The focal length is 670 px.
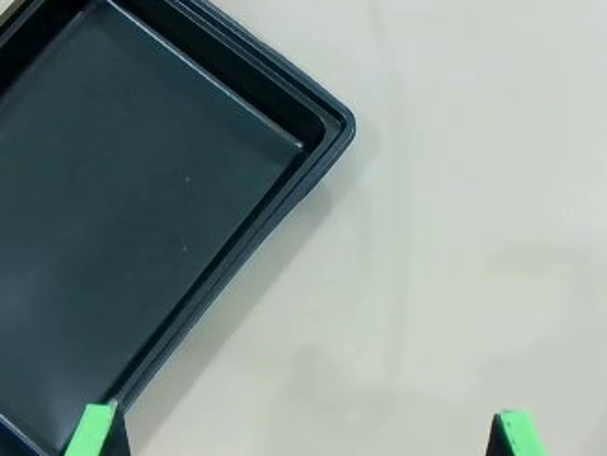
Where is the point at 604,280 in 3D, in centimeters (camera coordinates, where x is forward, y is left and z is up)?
(29.5, -14.3, -2.4)

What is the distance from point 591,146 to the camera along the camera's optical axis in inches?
12.06

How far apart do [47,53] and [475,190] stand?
19.8cm

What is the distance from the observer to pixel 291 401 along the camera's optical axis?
0.862ft

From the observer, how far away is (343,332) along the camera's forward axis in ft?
0.889

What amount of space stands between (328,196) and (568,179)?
118 mm

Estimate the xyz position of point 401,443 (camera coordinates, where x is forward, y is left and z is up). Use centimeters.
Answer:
(26.7, -4.1, -9.0)

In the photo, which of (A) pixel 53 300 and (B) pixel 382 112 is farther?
(B) pixel 382 112

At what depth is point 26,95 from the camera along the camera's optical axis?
263mm

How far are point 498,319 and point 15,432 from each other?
20.8cm

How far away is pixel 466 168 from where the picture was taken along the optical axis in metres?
0.293

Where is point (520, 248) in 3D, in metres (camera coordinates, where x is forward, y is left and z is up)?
(0.290, -0.098, -0.009)

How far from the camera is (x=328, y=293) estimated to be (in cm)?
27.3

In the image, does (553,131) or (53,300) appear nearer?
(53,300)

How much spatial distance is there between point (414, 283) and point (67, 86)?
0.556 feet

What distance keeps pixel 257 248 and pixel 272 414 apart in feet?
0.221

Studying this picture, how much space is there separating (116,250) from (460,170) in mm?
153

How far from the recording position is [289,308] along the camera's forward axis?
0.269m

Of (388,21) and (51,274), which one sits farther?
(388,21)

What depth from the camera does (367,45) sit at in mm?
296

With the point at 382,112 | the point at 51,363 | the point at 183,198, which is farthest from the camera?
the point at 382,112

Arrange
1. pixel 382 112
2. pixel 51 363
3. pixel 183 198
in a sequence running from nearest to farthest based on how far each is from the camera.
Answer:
1. pixel 51 363
2. pixel 183 198
3. pixel 382 112

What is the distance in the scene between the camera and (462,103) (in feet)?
0.979
